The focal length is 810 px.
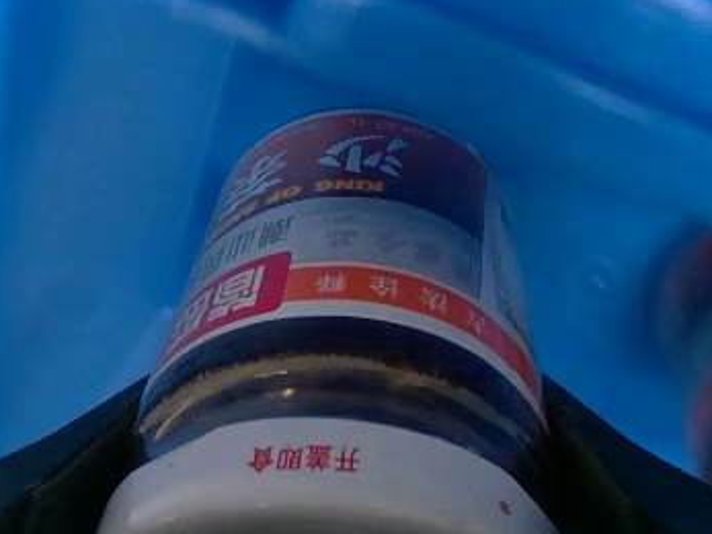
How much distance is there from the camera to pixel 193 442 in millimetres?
88

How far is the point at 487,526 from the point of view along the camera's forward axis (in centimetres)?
8.1

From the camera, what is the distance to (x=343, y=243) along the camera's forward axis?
110 mm

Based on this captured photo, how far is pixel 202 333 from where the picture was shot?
103mm

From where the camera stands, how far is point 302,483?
0.080 meters

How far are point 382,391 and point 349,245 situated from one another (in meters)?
0.024

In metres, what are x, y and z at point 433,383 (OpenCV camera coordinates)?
(0.009, 0.014, 0.095)

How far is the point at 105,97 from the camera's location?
0.410ft

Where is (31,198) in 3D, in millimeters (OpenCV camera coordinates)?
(-47, -10, 117)

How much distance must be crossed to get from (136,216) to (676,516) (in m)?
0.126

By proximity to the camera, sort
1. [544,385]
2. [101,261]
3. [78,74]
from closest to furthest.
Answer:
1. [78,74]
2. [544,385]
3. [101,261]

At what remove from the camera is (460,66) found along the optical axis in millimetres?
79

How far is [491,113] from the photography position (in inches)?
3.20

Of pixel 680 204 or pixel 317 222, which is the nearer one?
pixel 680 204

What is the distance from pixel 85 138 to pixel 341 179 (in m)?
0.040

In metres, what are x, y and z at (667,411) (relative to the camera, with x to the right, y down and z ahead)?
(0.091, 0.042, 0.230)

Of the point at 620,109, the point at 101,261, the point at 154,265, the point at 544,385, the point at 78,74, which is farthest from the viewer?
the point at 154,265

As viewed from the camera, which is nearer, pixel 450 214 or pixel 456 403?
pixel 456 403

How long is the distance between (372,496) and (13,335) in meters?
0.082

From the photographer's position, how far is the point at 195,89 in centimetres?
17.7

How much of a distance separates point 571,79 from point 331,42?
24 mm

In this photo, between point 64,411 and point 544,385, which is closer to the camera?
point 544,385
